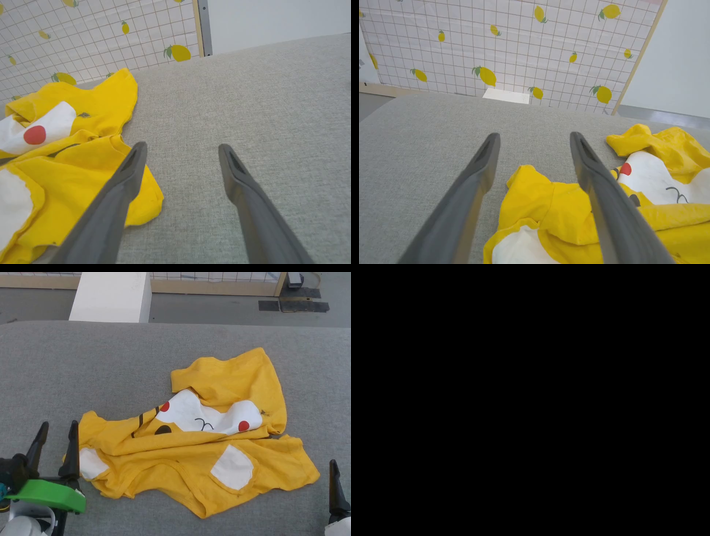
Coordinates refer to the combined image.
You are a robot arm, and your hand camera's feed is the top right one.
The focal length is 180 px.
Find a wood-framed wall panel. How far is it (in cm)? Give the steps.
Pixel: (513, 44)
Edges: (374, 57), (641, 57)
Size in the image = 641 - 374 = 267 px
Physical size ≈ 125.5 cm
Distance from the camera = focal length * physical size / size in the image = 180 * 125.5 / 267 = 84.6 cm
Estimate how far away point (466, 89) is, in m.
0.93
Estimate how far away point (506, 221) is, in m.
0.18
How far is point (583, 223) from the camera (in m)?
0.18
